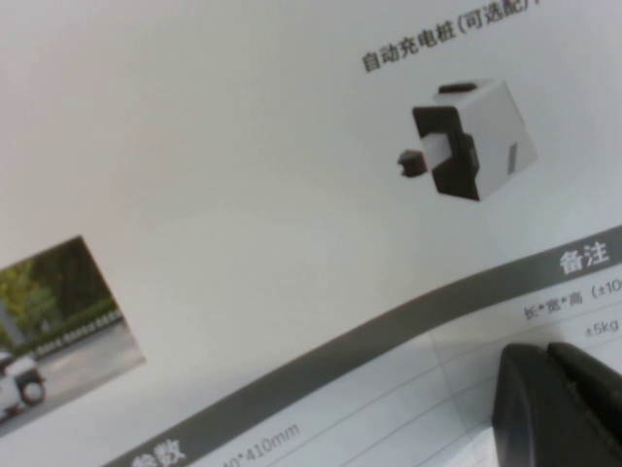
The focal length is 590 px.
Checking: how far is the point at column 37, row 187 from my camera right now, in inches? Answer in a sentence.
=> In camera coordinates, the point at column 37, row 187 has a depth of 3.5 in.
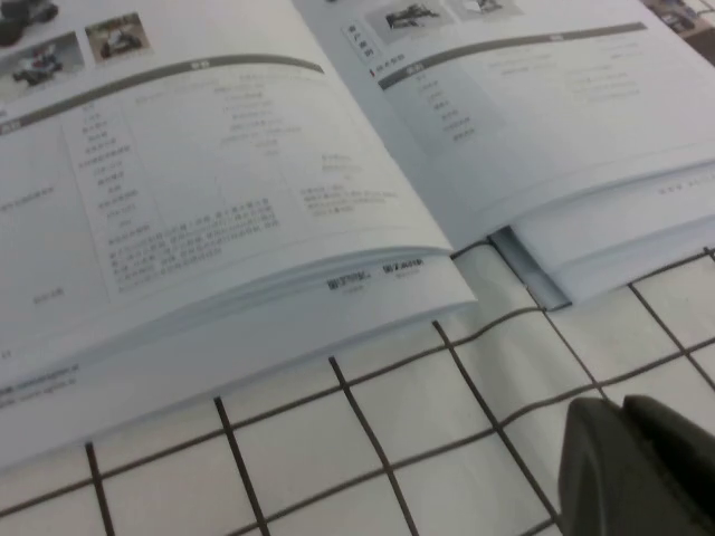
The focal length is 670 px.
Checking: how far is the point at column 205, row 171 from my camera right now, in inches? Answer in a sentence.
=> In camera coordinates, the point at column 205, row 171 has a depth of 10.7 in.
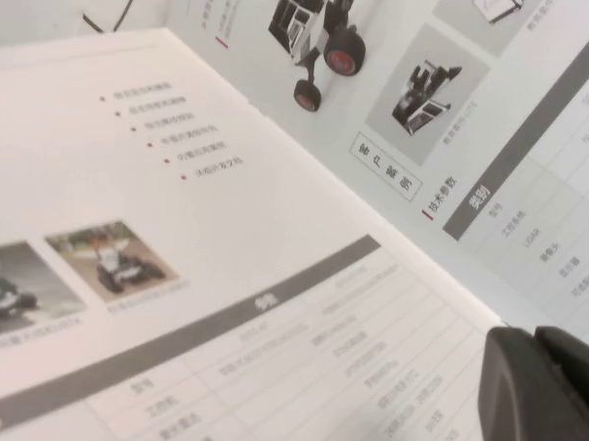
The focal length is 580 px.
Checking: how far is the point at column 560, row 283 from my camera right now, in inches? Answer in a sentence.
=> In camera coordinates, the point at column 560, row 283 has a depth of 8.7 in.
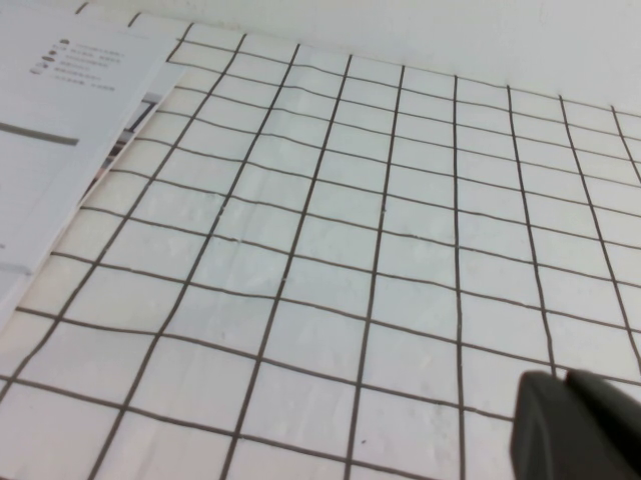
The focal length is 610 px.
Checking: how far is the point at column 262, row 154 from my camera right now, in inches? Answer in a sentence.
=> In camera coordinates, the point at column 262, row 154 has a depth of 16.5 in.
